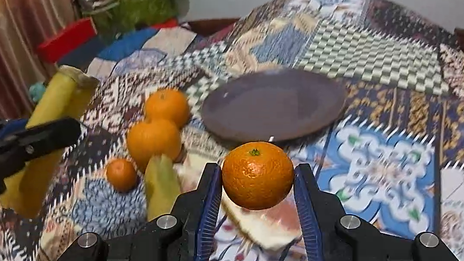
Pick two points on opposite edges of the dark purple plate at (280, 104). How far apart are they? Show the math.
Real size ≈ 19.0 cm
Edge pixels: (201, 116), (345, 95)
Size in the image = √((345 - 201)² + (116 - 95)²) = 146 px
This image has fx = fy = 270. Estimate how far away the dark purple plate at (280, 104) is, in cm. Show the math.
Depth = focal length × real size / size in the image = 270 × 19.0 / 146 = 35.1 cm
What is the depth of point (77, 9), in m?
1.545
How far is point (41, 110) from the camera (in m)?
0.129
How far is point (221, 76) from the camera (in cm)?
44.2
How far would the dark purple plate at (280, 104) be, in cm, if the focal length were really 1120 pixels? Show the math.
Depth = focal length × real size / size in the image = 1120 × 19.0 / 146 = 145.8 cm
